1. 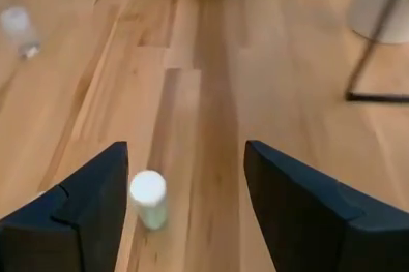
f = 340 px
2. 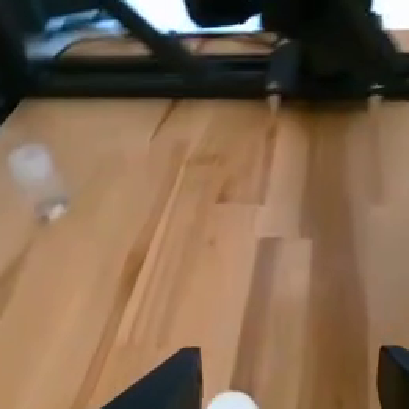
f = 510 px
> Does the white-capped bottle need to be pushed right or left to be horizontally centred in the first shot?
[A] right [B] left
[A] right
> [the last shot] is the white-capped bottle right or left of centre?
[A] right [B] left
[B] left
